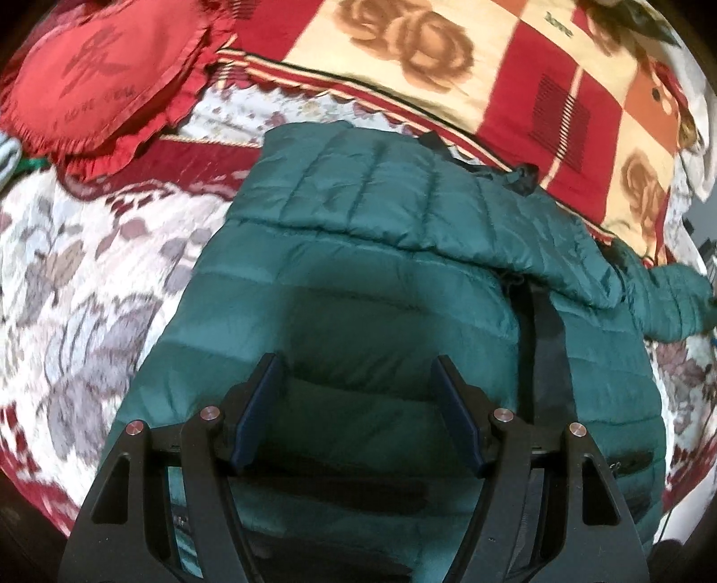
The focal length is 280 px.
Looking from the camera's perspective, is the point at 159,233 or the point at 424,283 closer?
the point at 424,283

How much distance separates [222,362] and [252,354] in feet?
0.050

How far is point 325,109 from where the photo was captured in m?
0.298

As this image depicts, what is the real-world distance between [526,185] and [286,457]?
0.390 meters

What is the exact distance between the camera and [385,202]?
0.182 meters

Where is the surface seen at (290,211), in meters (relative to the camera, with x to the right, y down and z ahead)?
(-0.043, -0.056, 0.176)

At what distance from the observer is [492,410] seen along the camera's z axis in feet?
0.248

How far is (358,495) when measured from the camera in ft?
0.305

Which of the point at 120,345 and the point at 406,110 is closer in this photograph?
the point at 120,345

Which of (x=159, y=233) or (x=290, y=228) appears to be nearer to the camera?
(x=290, y=228)

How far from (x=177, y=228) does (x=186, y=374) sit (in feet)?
0.481

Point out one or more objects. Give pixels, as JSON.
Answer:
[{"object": "red cushion", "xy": [96, 67]}, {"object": "checked blanket", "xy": [515, 58]}, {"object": "floral bedspread", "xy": [90, 278]}]

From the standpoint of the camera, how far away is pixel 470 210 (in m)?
0.188

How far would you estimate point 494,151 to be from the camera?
30.8 centimetres

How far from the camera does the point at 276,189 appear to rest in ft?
0.601

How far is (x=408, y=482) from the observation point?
0.318ft

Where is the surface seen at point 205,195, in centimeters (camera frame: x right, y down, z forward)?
(-15.1, -10.0, 23.8)
